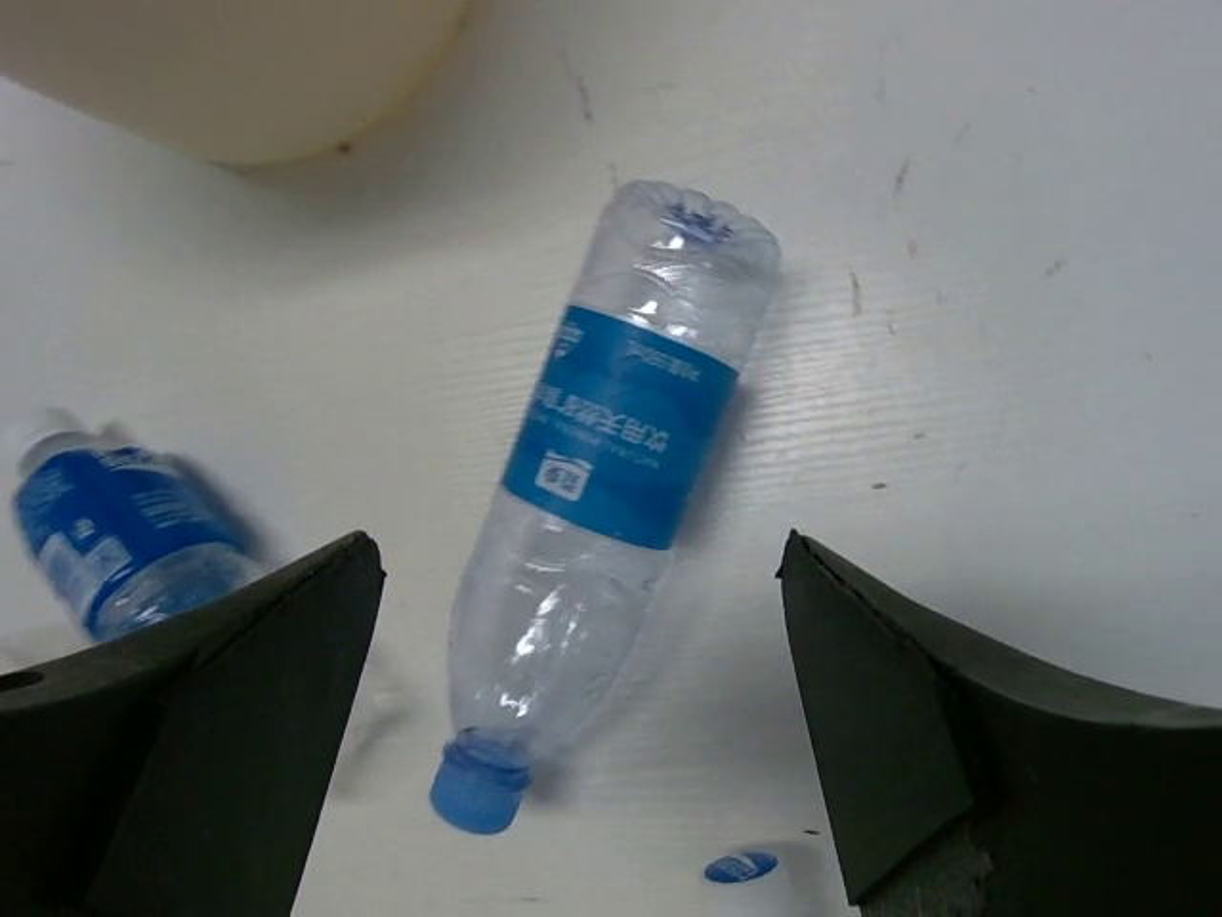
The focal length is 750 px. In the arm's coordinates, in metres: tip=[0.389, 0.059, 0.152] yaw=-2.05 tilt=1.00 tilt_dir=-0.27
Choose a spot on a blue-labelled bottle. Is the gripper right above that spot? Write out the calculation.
Blue-labelled bottle: pixel (680, 276)
Where the gripper would land: (705, 543)
Gap right in the picture ≈ 0.003 m
Gap up in the picture ≈ 0.083 m
Picture right, in the arm's axes = (cos(yaw), sin(yaw)) = (cos(-2.05), sin(-2.05)) = (-0.461, -0.887)
Picture up, in the arm's axes = (-sin(yaw), cos(yaw)) = (0.887, -0.461)
Move = gap right × picture right + gap up × picture up = 0.003 × (-0.461, -0.887) + 0.083 × (0.887, -0.461) = (0.072, -0.041) m
Target = tip + move = (0.389, 0.059) + (0.072, -0.041) = (0.461, 0.018) m
Distance to move = √(0.072² + (-0.041)²) = 0.083 m
Lined up (within 0.02 m)? 0.083 ≥ 0.02, so no
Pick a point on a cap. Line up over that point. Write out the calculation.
Cap: pixel (749, 879)
Where the gripper would land: (705, 543)
Gap right in the picture ≈ 0.014 m
Gap up in the picture ≈ -0.121 m
Picture right, in the arm's axes = (cos(yaw), sin(yaw)) = (cos(-2.05), sin(-2.05)) = (-0.461, -0.887)
Picture up, in the arm's axes = (-sin(yaw), cos(yaw)) = (0.887, -0.461)
Move = gap right × picture right + gap up × picture up = 0.014 × (-0.461, -0.887) + (-0.121) × (0.887, -0.461) = (-0.114, 0.043) m
Target = tip + move = (0.389, 0.059) + (-0.114, 0.043) = (0.275, 0.102) m
Distance to move = √((-0.114)² + 0.043²) = 0.122 m
Lined up to begin with (within 0.02 m)? 0.122 ≥ 0.02, so no
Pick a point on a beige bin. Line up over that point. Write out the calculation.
Beige bin: pixel (226, 81)
Where the gripper would land: (705, 543)
Gap right in the picture ≈ -0.153 m
Gap up in the picture ≈ 0.160 m
Picture right, in the arm's axes = (cos(yaw), sin(yaw)) = (cos(-2.05), sin(-2.05)) = (-0.461, -0.887)
Picture up, in the arm's axes = (-sin(yaw), cos(yaw)) = (0.887, -0.461)
Move = gap right × picture right + gap up × picture up = -0.153 × (-0.461, -0.887) + 0.160 × (0.887, -0.461) = (0.212, 0.062) m
Target = tip + move = (0.389, 0.059) + (0.212, 0.062) = (0.601, 0.121) m
Distance to move = √(0.212² + 0.062²) = 0.221 m
Lined up to begin with (within 0.02 m)? 0.221 ≥ 0.02, so no
